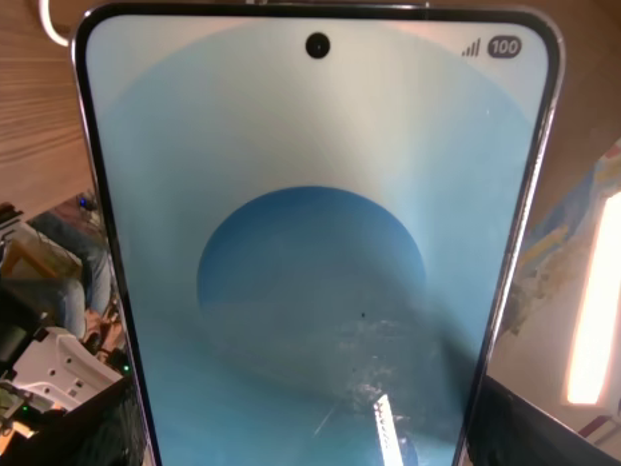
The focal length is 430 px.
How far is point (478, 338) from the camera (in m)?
0.08
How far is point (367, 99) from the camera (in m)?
0.07
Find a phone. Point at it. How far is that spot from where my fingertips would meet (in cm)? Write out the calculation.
Where the fingertips would meet: at (307, 394), depth ≈ 9.5 cm
Phone: at (315, 135), depth ≈ 6.7 cm
Ahead = object depth − fingertip depth = 6.7 − 9.5 = -2.8 cm
Right of the fingertips ≈ 0.2 cm
Down from the fingertips ≈ -5.0 cm
Distance = √(ahead² + right² + down²) = √((-2.8)² + 0.2² + (-5.0)²) = 5.7 cm
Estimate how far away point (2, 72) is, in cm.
40.6
